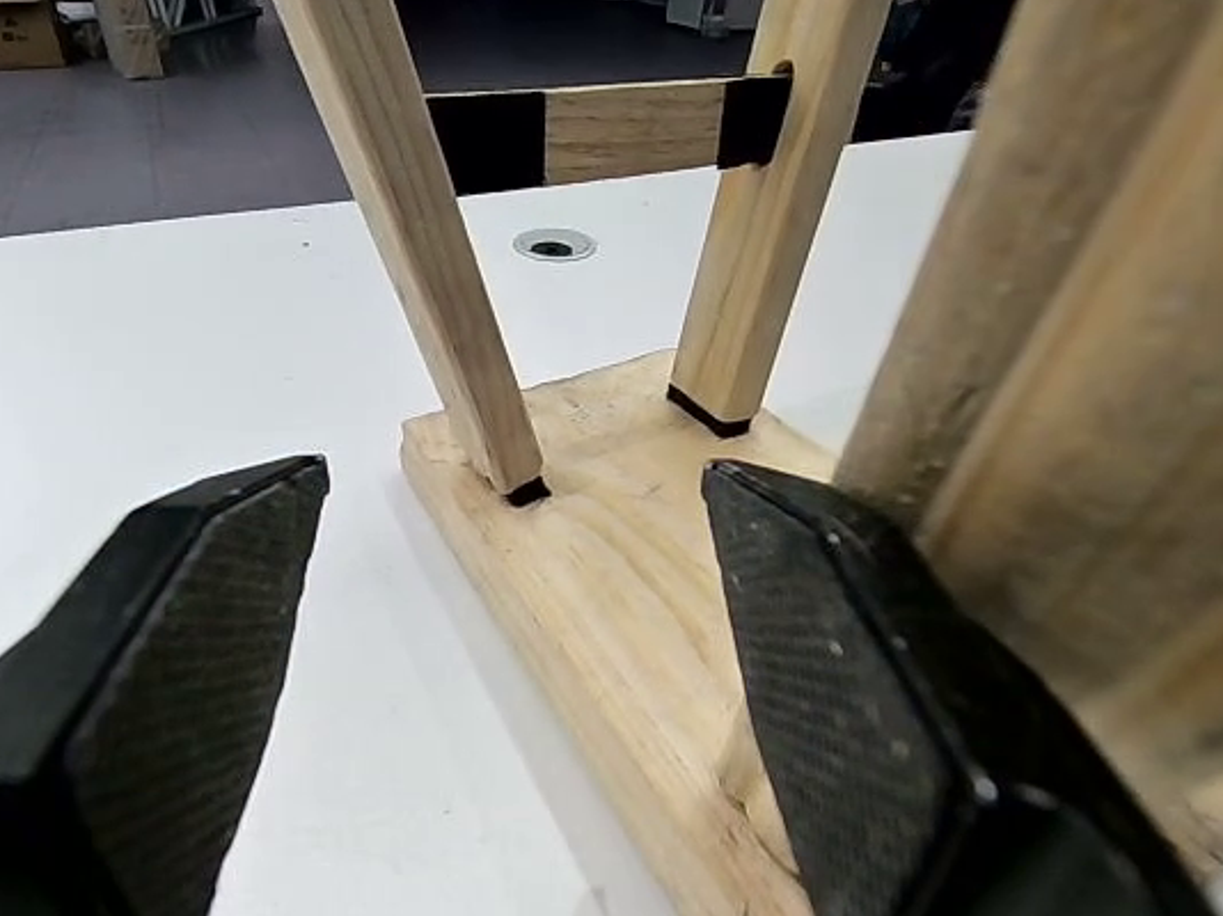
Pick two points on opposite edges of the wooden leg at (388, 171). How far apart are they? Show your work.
Actual size ≈ 2.2 cm
Edges: (350, 186), (438, 152)
Size in the image = √((438 − 350)² + (186 − 152)²) = 94 px
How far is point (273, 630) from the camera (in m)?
0.084
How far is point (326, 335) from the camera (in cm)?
37.0
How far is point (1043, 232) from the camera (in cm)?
6.3
